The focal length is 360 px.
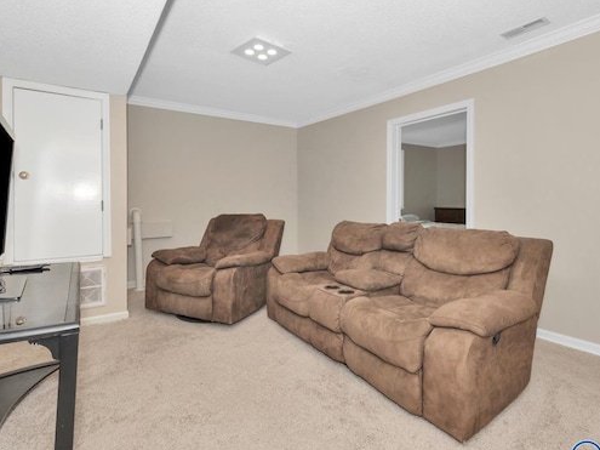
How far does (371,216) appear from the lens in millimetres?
4391

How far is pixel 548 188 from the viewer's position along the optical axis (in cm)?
276

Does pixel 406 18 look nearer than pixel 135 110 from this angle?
Yes

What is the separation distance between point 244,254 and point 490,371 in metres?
2.43

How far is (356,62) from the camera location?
324 centimetres

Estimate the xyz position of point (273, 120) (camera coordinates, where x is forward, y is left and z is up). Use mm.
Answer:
(5418, 394, 1574)

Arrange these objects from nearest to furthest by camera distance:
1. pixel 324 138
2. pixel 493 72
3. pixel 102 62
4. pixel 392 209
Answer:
pixel 102 62
pixel 493 72
pixel 392 209
pixel 324 138

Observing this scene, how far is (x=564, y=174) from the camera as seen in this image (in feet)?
8.78

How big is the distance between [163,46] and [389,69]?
202 centimetres

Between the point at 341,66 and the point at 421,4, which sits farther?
the point at 341,66

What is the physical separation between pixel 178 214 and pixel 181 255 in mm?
1323

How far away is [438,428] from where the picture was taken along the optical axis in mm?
1694

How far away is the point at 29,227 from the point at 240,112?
2958 mm

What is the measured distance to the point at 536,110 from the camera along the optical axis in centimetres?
282

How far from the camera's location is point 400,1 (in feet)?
7.45

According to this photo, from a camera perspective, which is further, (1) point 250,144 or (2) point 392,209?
(1) point 250,144

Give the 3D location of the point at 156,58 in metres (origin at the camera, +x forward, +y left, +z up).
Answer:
(3.18, 1.25, 1.46)

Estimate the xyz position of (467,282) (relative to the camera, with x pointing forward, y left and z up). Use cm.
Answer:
(226, -107, -36)

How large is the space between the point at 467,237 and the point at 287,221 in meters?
3.51

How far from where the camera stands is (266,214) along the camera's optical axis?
5.44 m

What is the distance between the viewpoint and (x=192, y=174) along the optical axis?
4818mm

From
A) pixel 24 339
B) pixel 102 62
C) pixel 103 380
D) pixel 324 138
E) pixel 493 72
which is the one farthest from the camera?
pixel 324 138

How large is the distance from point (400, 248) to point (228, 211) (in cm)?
293
